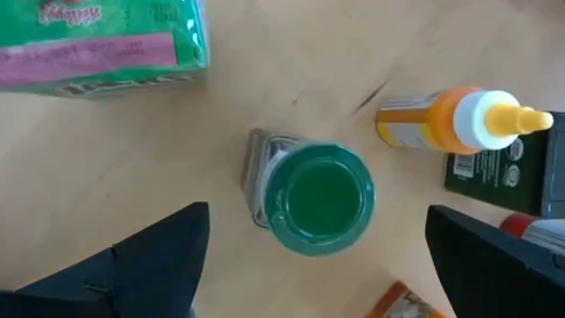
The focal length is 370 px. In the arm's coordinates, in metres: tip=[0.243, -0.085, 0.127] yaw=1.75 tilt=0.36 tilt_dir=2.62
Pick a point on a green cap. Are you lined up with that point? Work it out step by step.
Green cap: at (320, 189)
Spot straight below the gripper: (294, 203)
Offset right in the picture ≈ 0.010 m
Offset up in the picture ≈ 0.005 m
Picture right, in the arm's axes = (cos(yaw), sin(yaw)) = (cos(1.75), sin(1.75)) = (-0.178, 0.984)
Picture up, in the arm's axes = (-sin(yaw), cos(yaw)) = (-0.984, -0.178)
Move = offset right · picture right + offset up · picture up = 0.010 · (-0.178, 0.984) + 0.005 · (-0.984, -0.178) = (-0.007, 0.009) m
New position = tip + move = (0.243, -0.085) + (-0.007, 0.009) = (0.236, -0.076) m
Length of the move = √((-0.007)² + 0.009²) = 0.011 m
Lined up (within 0.02 m)? 0.011 < 0.02, so yes
